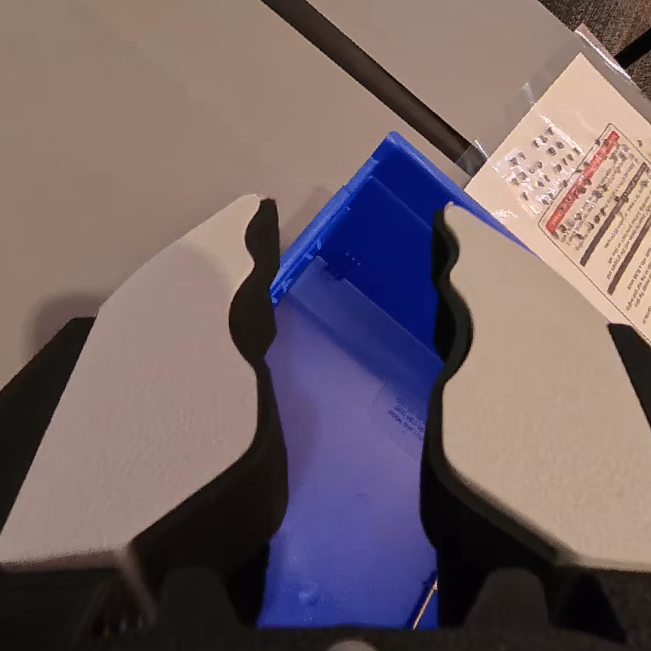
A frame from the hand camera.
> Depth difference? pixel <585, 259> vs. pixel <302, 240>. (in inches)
7.1 in
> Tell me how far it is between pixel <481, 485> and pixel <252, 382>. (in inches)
1.2 in
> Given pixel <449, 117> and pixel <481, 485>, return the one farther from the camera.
pixel <449, 117>
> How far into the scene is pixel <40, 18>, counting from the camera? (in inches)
11.7 in
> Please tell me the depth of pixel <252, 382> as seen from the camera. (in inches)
3.3 in
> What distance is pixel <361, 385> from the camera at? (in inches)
12.4 in
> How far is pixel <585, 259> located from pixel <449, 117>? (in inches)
5.1 in
